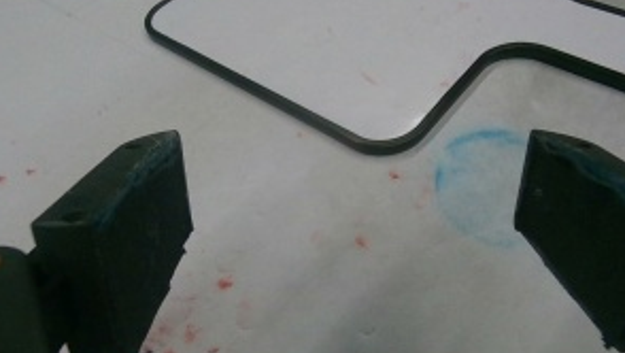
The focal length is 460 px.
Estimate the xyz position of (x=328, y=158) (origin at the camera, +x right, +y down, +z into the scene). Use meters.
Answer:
(0.006, -0.007, 0.173)

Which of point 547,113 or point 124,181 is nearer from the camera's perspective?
point 124,181

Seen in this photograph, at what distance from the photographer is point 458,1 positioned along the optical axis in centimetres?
21.4

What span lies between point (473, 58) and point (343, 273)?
108 millimetres

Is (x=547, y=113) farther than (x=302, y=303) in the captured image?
Yes

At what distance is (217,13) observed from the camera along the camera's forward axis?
0.234 metres

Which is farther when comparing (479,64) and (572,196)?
(479,64)

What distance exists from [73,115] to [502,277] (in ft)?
0.607

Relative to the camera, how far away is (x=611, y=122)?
16.5 cm

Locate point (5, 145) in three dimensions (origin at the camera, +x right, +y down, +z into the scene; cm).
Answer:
(-13.0, -1.3, 20.0)

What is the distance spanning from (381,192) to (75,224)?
0.108m

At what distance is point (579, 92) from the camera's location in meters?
0.176

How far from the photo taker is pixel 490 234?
0.145 metres

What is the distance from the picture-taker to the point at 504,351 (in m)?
0.123

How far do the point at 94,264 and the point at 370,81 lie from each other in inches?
5.54

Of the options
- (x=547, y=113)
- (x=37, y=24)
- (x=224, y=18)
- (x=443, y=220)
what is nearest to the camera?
(x=443, y=220)

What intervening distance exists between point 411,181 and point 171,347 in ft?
0.309

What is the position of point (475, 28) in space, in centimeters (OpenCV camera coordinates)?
(7.1, -6.4, 20.0)

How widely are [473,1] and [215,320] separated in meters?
0.178

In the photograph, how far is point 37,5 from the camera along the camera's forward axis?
268 mm

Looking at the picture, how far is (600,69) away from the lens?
0.581ft

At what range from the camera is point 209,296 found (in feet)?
0.477

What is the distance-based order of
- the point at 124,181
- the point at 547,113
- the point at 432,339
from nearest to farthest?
the point at 124,181 < the point at 432,339 < the point at 547,113
